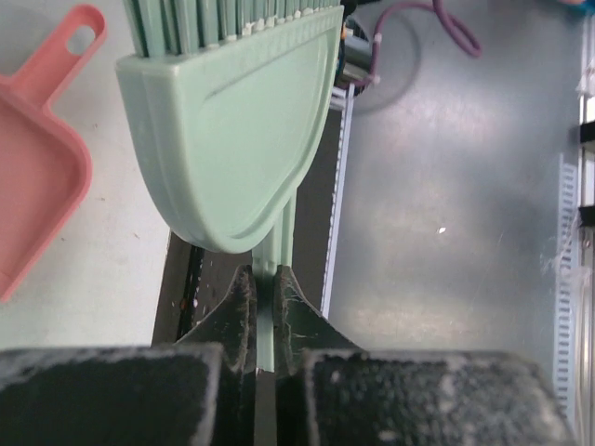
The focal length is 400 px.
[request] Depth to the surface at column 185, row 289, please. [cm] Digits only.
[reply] 33.0
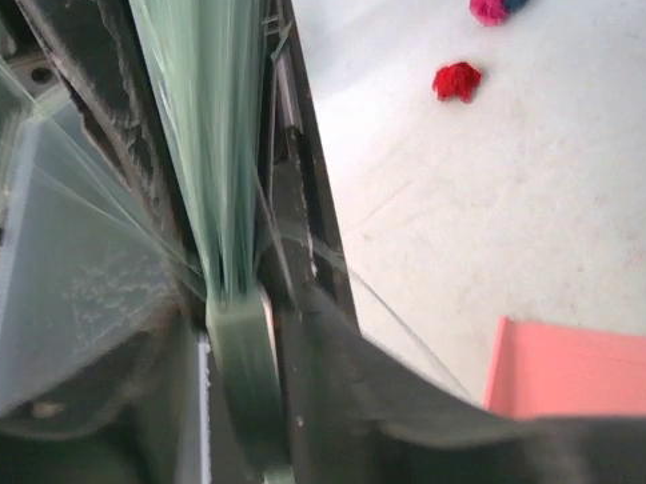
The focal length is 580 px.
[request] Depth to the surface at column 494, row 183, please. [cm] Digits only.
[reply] 45.5
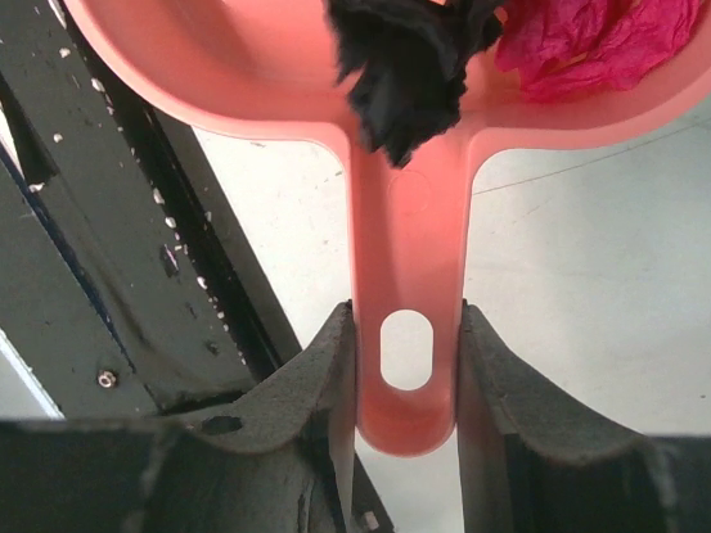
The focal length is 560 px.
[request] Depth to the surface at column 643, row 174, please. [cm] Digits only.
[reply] 22.9
